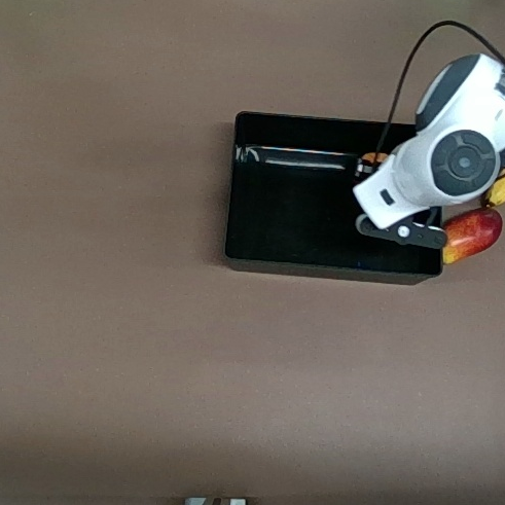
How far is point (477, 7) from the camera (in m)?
1.235
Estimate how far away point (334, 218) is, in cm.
110.5
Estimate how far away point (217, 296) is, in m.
1.066
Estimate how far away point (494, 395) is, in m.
1.013
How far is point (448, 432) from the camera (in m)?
0.998
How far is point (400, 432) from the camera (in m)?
1.000
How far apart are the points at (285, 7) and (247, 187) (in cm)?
35.8
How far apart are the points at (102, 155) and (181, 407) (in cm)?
43.7
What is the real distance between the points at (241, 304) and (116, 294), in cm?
19.9
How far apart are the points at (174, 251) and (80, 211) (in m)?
0.172
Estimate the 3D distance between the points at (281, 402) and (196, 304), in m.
0.198
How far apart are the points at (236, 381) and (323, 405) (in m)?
0.137
